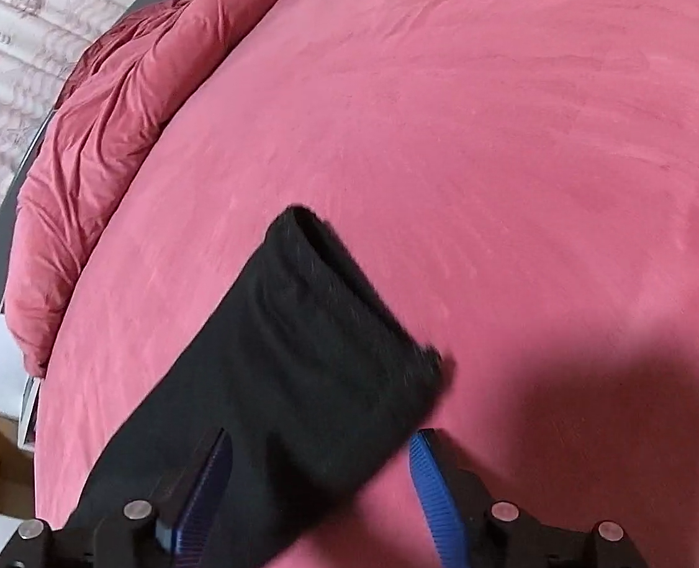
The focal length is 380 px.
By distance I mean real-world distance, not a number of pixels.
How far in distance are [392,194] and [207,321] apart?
0.136 metres

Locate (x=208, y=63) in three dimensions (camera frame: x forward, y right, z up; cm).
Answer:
(73.4, -30.9, 52.5)

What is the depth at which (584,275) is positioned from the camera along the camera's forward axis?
0.363 ft

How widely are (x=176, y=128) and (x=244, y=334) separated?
0.647m

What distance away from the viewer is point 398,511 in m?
0.113

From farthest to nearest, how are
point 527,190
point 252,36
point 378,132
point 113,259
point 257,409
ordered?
point 252,36 > point 113,259 > point 378,132 > point 257,409 > point 527,190

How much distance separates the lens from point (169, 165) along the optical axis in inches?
21.29

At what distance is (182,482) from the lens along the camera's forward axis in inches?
3.05

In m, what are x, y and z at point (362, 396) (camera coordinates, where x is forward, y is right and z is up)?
(0.138, 0.005, -0.042)

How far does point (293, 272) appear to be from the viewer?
188 millimetres

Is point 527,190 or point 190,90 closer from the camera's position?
point 527,190

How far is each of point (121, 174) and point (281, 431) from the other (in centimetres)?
83.2

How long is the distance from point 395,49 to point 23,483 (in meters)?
2.641

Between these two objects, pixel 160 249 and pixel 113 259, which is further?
pixel 113 259

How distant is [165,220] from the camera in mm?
413

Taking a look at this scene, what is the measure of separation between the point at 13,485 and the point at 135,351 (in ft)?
7.470

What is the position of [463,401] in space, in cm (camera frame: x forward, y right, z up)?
(11.9, 3.9, -3.8)

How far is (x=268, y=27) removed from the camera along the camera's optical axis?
604 mm

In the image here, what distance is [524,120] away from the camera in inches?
5.97

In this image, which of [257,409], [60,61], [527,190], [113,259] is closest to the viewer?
[527,190]

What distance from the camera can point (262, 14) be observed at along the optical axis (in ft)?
2.403

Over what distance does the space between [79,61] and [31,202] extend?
82.7 cm

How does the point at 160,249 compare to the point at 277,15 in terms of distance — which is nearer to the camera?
the point at 160,249
